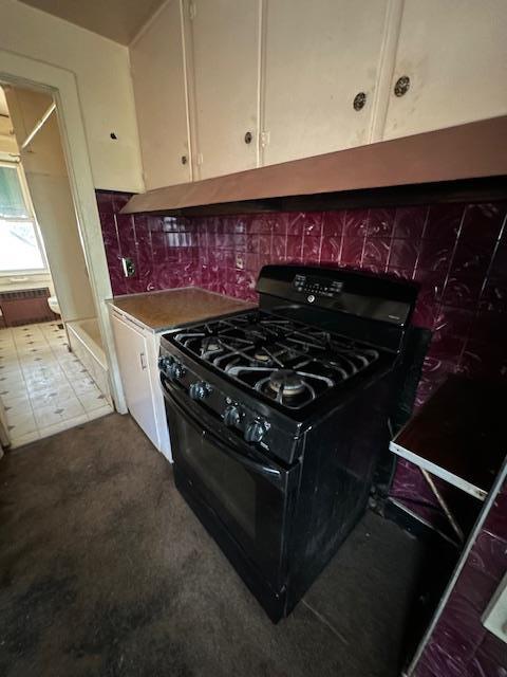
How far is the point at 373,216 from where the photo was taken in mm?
1133

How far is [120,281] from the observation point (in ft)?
6.25

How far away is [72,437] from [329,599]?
1843 millimetres

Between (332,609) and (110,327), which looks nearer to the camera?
(332,609)

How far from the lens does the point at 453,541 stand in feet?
4.00

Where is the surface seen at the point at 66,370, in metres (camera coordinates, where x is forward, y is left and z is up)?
(2.84, 1.95, -0.34)

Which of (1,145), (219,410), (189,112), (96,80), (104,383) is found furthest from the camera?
(1,145)

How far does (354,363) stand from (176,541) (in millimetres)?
1178

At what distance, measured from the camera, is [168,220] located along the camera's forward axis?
6.60ft

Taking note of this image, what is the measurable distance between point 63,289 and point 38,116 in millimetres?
1578

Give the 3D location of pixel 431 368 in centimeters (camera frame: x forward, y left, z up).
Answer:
(110, -72, -12)

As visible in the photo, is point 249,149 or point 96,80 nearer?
point 249,149

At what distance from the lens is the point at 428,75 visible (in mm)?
620

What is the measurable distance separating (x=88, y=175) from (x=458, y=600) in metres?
2.39

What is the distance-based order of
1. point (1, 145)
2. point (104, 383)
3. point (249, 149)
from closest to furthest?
point (249, 149) → point (104, 383) → point (1, 145)

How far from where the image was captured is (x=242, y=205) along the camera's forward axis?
138cm

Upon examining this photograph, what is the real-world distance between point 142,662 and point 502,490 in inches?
48.7

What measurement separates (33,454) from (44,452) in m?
0.07

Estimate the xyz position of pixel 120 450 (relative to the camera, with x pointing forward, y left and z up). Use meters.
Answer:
(1.82, 0.89, -0.75)

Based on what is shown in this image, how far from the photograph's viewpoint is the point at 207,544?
128 centimetres

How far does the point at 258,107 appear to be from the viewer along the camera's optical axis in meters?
0.97

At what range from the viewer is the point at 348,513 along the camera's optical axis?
118 cm
